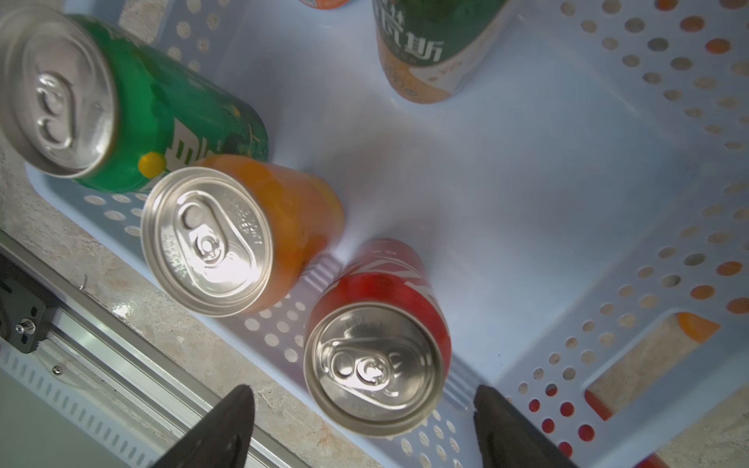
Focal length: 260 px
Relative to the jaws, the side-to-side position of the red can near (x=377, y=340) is 0.004 m to the right.
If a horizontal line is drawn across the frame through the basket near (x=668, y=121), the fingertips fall below it.
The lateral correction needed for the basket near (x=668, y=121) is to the right.
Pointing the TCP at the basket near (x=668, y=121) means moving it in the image up.
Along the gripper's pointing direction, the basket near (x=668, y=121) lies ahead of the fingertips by 0.111 m.
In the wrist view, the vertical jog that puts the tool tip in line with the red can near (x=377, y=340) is 0.013 m up.
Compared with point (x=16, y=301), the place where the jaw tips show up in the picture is lower.
